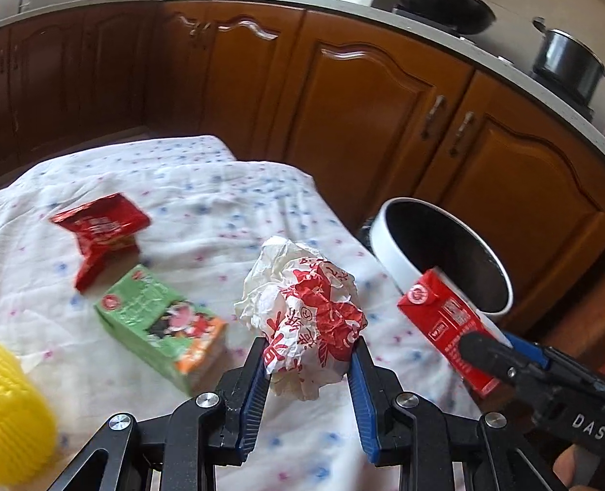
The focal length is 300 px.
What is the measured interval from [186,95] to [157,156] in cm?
76.1

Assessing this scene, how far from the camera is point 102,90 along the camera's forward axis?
1.022 meters

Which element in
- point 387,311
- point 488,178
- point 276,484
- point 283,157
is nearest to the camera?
point 276,484

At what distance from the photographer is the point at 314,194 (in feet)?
1.232

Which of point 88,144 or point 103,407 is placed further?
point 88,144

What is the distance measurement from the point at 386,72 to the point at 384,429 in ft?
2.282

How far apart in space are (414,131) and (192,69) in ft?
2.863

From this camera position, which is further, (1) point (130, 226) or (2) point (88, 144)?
(2) point (88, 144)

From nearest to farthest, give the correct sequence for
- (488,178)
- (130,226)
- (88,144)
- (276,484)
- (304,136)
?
(276,484) < (130,226) < (488,178) < (304,136) < (88,144)

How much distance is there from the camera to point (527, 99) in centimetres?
41.0

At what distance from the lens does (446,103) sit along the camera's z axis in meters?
0.524

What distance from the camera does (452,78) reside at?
49.0 cm

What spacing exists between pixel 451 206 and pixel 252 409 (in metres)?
0.661

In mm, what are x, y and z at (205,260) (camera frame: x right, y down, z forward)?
(-84, 12, 249)

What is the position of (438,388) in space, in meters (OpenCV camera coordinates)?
(0.112, 0.115, 0.207)

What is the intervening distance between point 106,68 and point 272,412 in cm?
149.9

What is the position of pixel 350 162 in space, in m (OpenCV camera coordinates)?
(0.120, -0.212, 0.738)

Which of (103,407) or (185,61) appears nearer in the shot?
(103,407)

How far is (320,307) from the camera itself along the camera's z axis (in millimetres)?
108

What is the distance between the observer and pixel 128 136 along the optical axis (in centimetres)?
130.1

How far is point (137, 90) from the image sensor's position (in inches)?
46.13

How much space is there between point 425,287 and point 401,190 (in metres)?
0.552

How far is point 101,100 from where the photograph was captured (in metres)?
1.049
